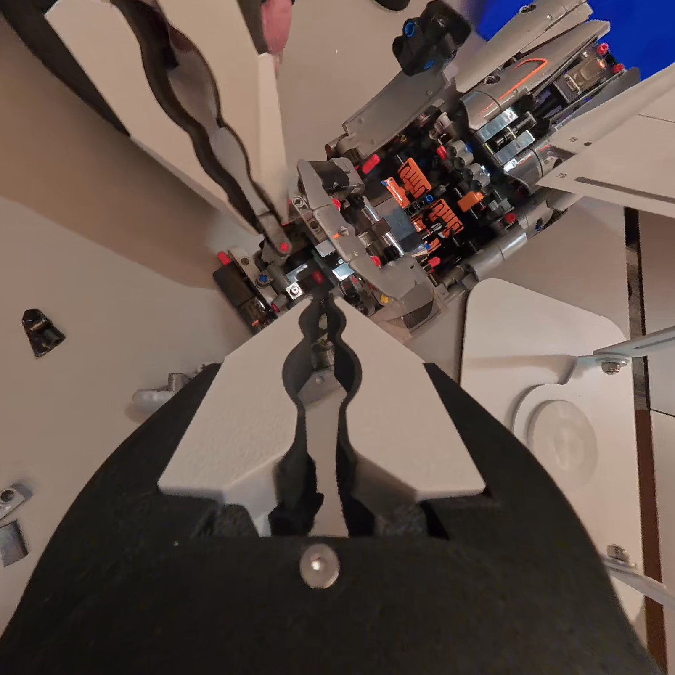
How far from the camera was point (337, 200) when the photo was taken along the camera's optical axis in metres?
0.151

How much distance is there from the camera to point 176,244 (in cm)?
19.1

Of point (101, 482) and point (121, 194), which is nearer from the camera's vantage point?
point (101, 482)

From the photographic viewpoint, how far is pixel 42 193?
0.171 meters

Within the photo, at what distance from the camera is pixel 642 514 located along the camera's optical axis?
0.909 feet

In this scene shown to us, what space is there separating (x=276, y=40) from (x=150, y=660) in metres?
0.202

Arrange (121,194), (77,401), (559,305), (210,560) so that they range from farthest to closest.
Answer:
(559,305) → (121,194) → (77,401) → (210,560)

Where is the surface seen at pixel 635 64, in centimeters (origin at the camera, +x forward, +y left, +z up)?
(30.0, -25.5, 23.6)

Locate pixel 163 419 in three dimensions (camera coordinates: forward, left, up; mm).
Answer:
(76, 40, -19)

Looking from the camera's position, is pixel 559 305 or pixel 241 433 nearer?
pixel 241 433

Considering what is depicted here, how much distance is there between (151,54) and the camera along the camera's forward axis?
123 millimetres

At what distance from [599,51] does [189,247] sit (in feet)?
0.901

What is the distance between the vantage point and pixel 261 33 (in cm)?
11.6

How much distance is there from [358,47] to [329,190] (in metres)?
0.203

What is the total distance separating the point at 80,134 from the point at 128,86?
0.090 m

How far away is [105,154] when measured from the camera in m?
0.186

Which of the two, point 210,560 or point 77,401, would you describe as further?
point 77,401

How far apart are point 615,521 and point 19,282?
407 millimetres

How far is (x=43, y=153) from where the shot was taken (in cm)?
17.4

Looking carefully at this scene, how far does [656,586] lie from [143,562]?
28.0cm

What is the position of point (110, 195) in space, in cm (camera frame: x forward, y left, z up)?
(18.3, 12.8, 8.0)

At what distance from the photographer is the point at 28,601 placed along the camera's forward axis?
0.048 metres

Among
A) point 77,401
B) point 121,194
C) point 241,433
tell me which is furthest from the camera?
point 121,194
